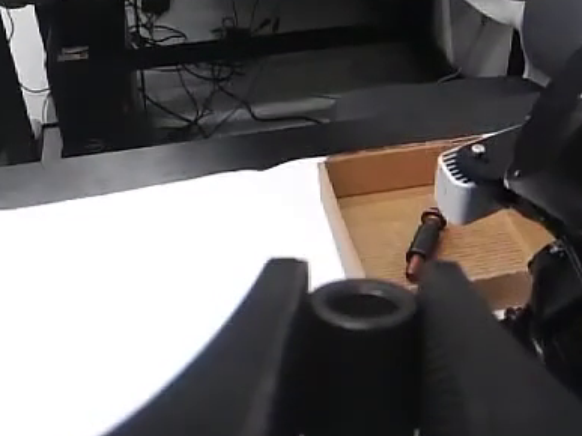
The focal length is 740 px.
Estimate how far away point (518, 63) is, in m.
1.635
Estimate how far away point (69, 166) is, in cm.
66.0
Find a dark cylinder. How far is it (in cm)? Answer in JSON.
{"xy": [361, 333], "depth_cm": 9.7}
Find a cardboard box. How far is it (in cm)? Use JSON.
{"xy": [378, 191], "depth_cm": 62.2}
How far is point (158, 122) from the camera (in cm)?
204.6
